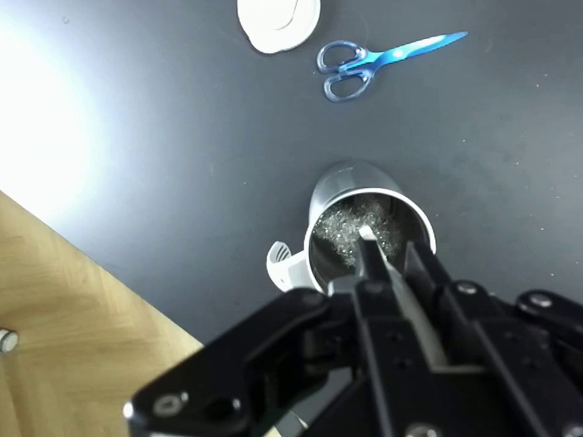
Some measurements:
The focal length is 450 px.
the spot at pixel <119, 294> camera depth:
54.3 inches
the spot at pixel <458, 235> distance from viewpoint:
20.0 inches
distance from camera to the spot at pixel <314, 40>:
19.1 inches
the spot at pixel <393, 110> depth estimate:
19.3 inches
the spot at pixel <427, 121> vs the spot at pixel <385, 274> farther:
the spot at pixel <427, 121>
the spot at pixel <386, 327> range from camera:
3.9 inches
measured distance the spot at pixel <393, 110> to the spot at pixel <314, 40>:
4.5 inches
